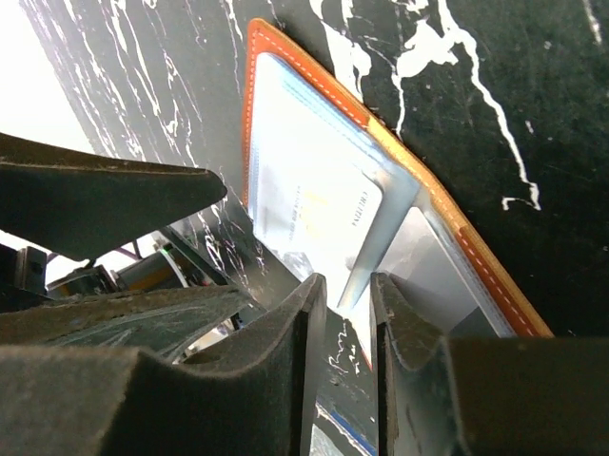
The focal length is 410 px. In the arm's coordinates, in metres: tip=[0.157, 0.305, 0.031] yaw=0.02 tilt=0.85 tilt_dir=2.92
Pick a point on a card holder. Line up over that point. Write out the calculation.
Card holder: at (355, 213)
Going straight down, the gripper lands at: (361, 270)
Offset right in the image ≈ -0.003 m
Offset up in the image ≈ 0.025 m
Image right, in the arm's axes = (cos(yaw), sin(yaw)) = (cos(0.02), sin(0.02)) = (1.000, 0.020)
Image up, in the arm's axes = (-sin(yaw), cos(yaw)) = (-0.020, 1.000)
Move = offset right × image right + offset up × image up = -0.003 × (1.000, 0.020) + 0.025 × (-0.020, 1.000) = (-0.004, 0.025) m
Target = tip + move = (0.157, 0.305) + (-0.004, 0.025) = (0.153, 0.330) m
Distance to move = √((-0.004)² + 0.025²) = 0.025 m
Lined up to begin with (within 0.02 m)? 0.025 ≥ 0.02, so no
